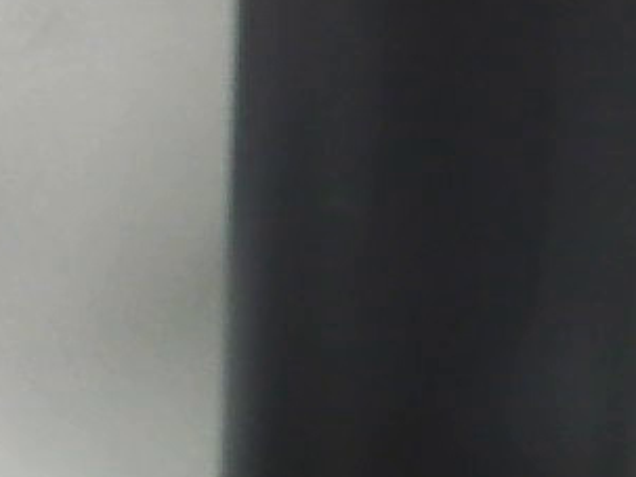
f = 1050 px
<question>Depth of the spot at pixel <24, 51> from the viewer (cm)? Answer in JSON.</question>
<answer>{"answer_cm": 14}</answer>
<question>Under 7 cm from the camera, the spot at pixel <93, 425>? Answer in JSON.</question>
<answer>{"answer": false}</answer>
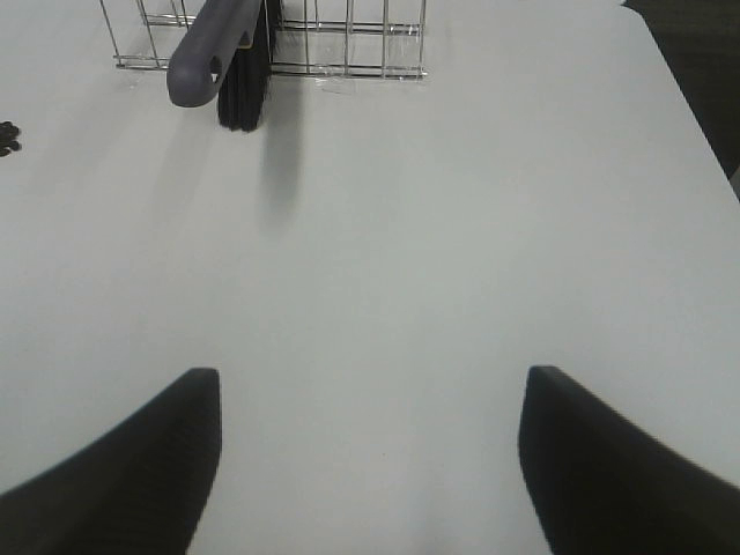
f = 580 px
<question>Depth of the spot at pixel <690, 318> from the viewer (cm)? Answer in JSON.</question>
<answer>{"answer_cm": 41}</answer>
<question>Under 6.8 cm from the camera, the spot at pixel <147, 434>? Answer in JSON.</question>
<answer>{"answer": false}</answer>
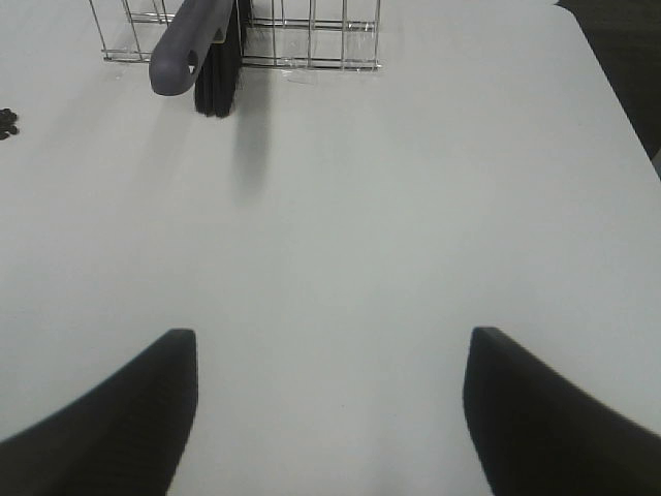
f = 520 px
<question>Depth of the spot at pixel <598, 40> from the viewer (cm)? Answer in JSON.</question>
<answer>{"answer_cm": 170}</answer>
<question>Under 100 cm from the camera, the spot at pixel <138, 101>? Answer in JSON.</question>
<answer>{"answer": true}</answer>
